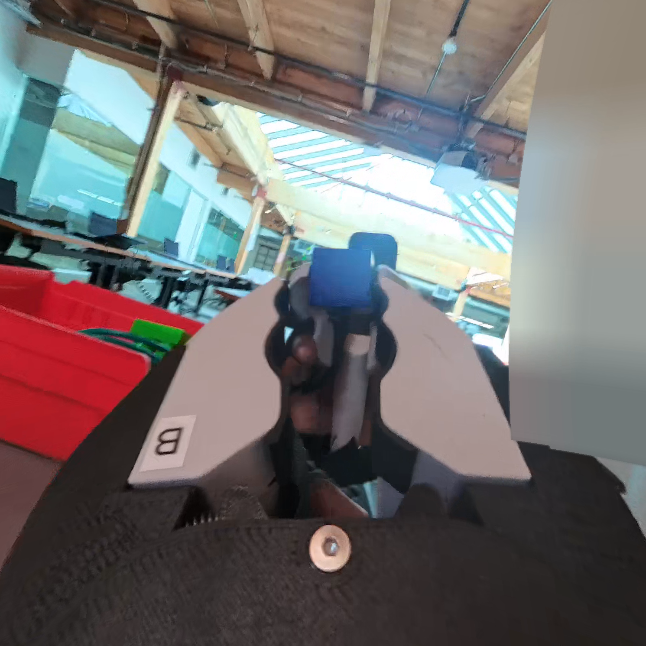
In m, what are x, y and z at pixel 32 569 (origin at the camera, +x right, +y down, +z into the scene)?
(-0.042, 0.036, 0.054)

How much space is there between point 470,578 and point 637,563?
0.088 feet

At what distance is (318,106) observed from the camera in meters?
4.060

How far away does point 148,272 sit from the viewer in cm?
338.4

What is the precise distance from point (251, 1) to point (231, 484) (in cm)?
430.8

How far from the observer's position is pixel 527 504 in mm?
59

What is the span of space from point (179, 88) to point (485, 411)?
5.558 metres

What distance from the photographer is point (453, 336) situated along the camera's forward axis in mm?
95

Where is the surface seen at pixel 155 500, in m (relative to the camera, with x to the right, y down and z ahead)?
(-0.028, 0.030, 0.062)

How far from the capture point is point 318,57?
12.371 feet

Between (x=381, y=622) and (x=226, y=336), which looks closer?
(x=381, y=622)

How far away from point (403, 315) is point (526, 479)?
5.3 centimetres

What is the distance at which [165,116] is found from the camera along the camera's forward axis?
4327mm

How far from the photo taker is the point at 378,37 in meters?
2.913

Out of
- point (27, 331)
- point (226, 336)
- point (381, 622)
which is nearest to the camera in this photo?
point (381, 622)

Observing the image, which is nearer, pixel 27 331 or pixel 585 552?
pixel 585 552

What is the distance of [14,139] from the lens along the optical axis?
454.4 cm

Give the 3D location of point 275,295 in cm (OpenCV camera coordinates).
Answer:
(-1.6, -1.0, 11.8)

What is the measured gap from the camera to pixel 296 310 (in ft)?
0.572

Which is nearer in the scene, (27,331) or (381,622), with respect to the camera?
(381,622)

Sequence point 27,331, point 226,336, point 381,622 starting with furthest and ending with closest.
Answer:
1. point 27,331
2. point 226,336
3. point 381,622

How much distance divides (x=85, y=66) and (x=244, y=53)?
2220 millimetres

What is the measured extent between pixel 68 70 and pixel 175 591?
20.548ft
